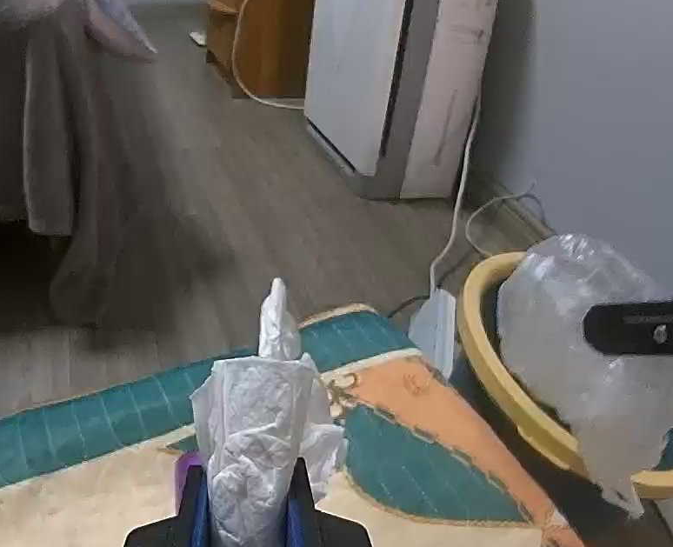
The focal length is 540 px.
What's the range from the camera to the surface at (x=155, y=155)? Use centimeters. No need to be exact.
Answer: 114 cm
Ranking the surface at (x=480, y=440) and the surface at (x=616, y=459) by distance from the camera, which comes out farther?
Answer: the surface at (x=480, y=440)
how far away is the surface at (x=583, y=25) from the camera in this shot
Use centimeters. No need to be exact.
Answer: 83 cm
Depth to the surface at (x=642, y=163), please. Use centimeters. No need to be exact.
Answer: 78 cm
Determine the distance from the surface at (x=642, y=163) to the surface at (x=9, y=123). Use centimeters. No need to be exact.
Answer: 92 cm
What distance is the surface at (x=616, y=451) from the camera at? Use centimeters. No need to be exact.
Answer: 18 cm
